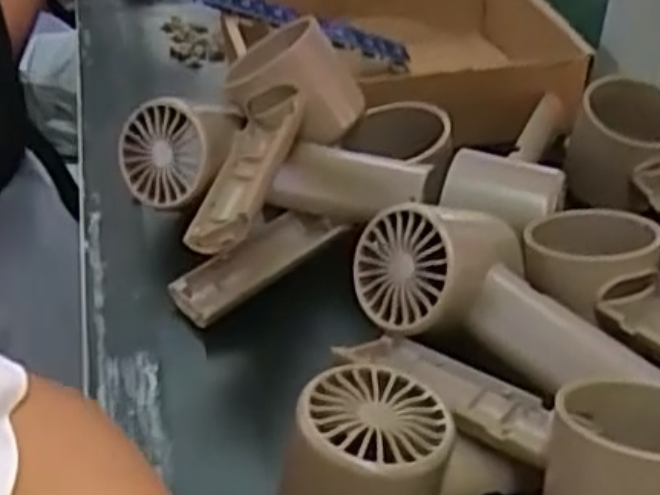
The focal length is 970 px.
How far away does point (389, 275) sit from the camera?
16.12 inches

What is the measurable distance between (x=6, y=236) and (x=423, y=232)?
0.536 m

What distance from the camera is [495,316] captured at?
1.316 ft

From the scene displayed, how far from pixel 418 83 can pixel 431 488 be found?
275 mm

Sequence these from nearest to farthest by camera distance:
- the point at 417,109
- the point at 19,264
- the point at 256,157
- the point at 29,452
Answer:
the point at 29,452
the point at 256,157
the point at 417,109
the point at 19,264

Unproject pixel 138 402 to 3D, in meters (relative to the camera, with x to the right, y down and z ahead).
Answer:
(-0.080, 0.065, 0.407)

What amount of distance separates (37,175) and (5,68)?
117 millimetres

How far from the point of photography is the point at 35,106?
904 mm

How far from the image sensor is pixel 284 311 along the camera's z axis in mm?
447

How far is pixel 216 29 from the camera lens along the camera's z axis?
69.0 centimetres

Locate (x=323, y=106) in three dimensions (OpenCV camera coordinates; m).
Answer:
(-0.003, -0.069, 0.479)

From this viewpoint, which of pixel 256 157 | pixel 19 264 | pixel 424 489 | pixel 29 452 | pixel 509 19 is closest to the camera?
pixel 29 452

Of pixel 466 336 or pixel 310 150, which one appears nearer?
pixel 466 336

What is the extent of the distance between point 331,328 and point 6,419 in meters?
0.179

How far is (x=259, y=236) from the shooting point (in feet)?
1.561

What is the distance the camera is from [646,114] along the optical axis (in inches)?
20.38

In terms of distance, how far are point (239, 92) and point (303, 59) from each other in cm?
3.9

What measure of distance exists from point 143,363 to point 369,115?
175mm

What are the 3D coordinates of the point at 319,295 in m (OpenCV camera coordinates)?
(-0.005, 0.022, 0.445)

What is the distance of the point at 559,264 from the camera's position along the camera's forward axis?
0.389 meters

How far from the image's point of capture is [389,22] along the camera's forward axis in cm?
71.1

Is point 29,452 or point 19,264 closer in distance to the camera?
point 29,452

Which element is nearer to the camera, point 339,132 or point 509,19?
point 339,132
